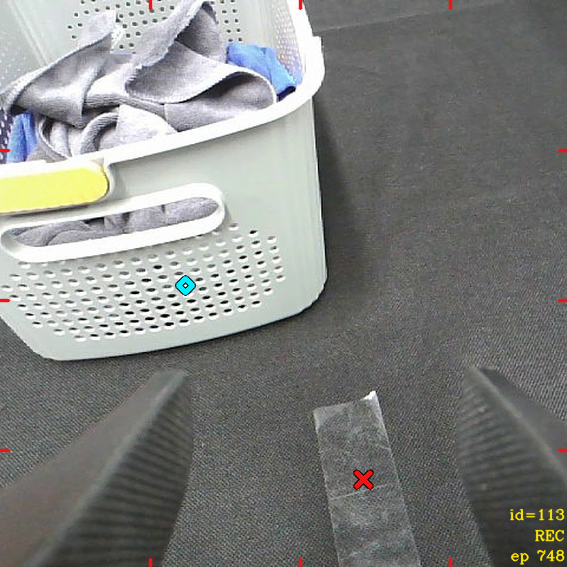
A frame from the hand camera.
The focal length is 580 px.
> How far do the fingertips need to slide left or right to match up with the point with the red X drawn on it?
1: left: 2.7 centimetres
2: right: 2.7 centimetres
2
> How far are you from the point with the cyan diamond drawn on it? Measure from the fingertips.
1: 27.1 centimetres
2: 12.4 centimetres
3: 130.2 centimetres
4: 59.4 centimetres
1
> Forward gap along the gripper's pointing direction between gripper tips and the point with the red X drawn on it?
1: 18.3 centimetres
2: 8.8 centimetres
1
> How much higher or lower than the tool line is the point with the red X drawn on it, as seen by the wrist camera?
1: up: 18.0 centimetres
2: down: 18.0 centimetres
2
